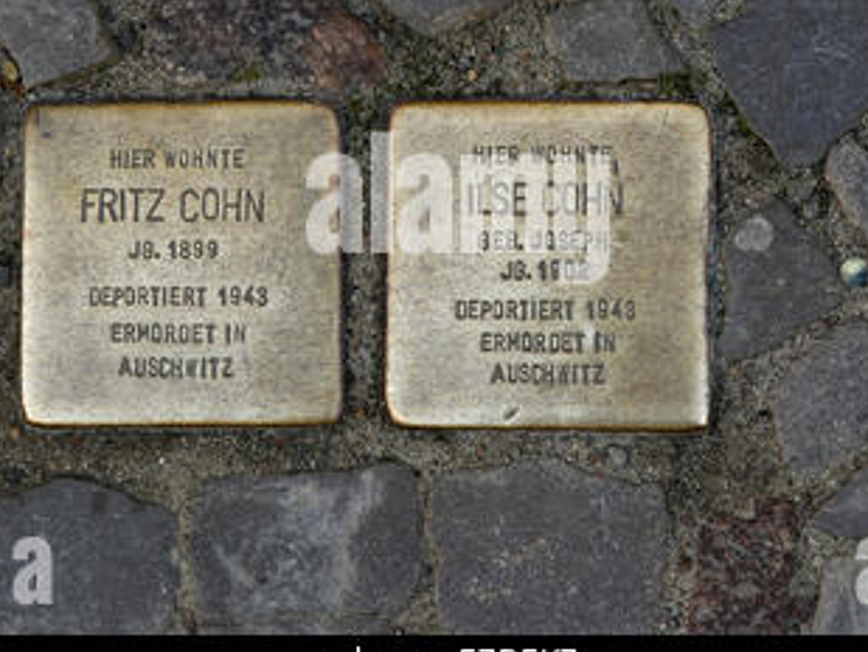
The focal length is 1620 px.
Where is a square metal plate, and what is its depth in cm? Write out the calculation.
Position in the image: (549, 265)
Opposite edges: (518, 425), (582, 105)
Size in pixels = √((582 − 518)² + (425 − 105)²) = 326 px
Actual size ≈ 9.9 cm
Distance = focal length × actual size / size in pixels = 1620 × 9.9 / 326 = 49.2 cm
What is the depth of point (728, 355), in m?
0.494
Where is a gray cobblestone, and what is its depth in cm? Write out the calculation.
Position in the image: (546, 552)
Opposite edges: (436, 543), (664, 560)
Size in pixels = √((664 − 436)² + (560 − 543)²) = 229 px
Actual size ≈ 7.0 cm
Distance = focal length × actual size / size in pixels = 1620 × 7.0 / 229 = 49.5 cm
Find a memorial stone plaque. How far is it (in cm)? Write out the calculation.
Position in the image: (178, 265)
Opposite edges: (133, 105), (220, 422)
Size in pixels = √((220 − 133)² + (422 − 105)²) = 329 px
Actual size ≈ 10.0 cm
Distance = focal length × actual size / size in pixels = 1620 × 10.0 / 329 = 49.2 cm
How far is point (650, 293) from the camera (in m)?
0.489
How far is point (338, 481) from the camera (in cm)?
49.8
